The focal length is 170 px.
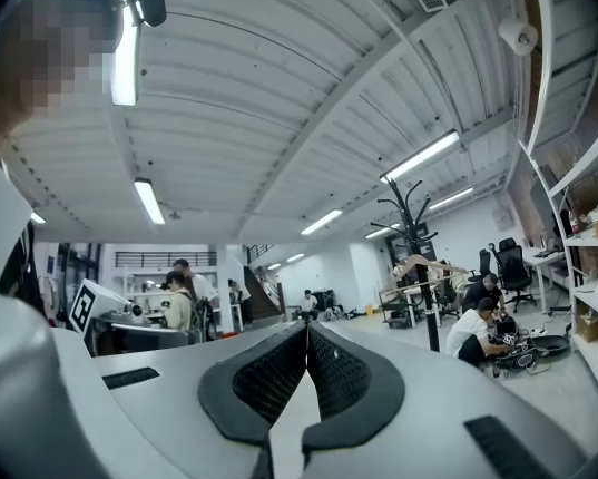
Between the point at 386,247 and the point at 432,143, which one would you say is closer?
the point at 432,143

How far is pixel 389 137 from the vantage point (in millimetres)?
1900

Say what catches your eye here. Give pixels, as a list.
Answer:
- distant rack [411, 222]

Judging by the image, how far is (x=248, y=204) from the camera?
3216 mm

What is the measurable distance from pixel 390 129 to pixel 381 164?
2.445 ft

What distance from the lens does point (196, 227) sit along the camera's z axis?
3797 millimetres

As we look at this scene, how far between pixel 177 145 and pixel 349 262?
480.1 centimetres

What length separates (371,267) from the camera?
5115mm

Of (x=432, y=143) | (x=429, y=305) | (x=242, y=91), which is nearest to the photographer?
(x=429, y=305)

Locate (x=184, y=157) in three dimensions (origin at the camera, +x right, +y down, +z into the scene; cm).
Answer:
(-143.4, -102.1, 176.1)

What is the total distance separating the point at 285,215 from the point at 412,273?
3088mm

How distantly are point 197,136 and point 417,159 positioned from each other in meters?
2.65

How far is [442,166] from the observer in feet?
8.27

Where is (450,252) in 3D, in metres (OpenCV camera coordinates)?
(4.808, 0.396, 4.221)

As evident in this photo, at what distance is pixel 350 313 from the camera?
4.85 m

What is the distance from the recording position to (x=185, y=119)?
50.90 inches

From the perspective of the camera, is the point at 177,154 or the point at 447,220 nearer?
the point at 177,154

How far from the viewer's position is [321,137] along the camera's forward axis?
6.094ft
